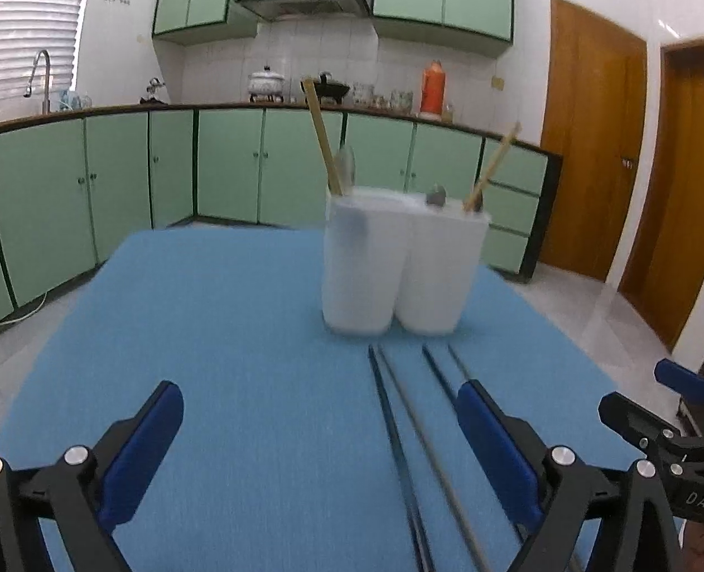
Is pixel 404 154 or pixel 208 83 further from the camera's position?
pixel 208 83

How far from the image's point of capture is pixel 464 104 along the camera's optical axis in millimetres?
1973

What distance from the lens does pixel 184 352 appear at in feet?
0.848

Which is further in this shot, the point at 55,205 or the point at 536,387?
the point at 55,205

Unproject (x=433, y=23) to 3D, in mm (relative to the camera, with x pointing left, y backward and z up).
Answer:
(-480, -1429, 1422)

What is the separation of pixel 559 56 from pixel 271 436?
2.690 m

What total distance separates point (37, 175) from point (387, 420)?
1.442 meters

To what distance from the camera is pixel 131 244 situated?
0.436 metres

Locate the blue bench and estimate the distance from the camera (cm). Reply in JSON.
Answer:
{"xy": [235, 316], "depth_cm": 31.8}

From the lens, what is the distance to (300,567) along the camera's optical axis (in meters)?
0.126

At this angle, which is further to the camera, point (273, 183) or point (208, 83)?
point (208, 83)

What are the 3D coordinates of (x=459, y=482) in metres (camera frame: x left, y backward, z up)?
(-0.071, -0.184, -0.124)

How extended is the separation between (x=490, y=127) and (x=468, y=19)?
0.789 meters

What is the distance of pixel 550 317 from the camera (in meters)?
1.550

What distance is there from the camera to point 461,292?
0.323 metres

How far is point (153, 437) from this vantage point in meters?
0.080

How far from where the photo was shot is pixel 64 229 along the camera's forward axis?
1.032 meters

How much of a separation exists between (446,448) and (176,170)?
206.2 centimetres
